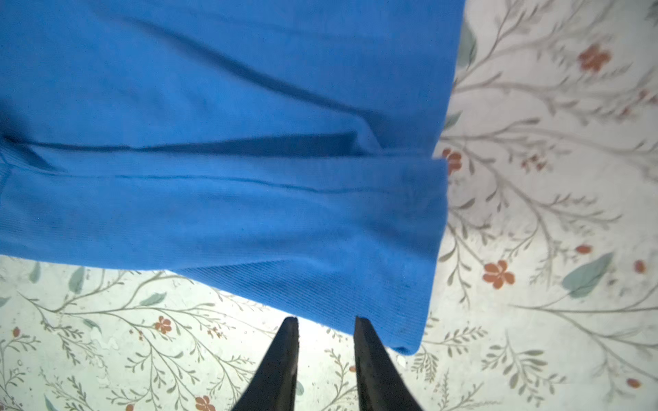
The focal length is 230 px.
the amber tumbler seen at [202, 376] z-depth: Not in the image.
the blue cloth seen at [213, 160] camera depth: 14 cm.
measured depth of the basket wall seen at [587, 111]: Not in frame.
